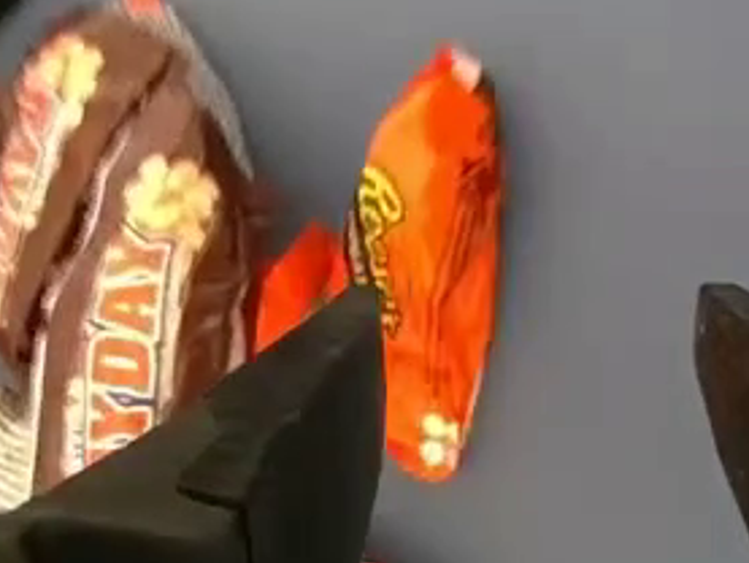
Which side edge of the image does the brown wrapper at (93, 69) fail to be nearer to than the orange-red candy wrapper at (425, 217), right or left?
right
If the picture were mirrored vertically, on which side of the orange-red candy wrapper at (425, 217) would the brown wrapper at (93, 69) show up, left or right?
left
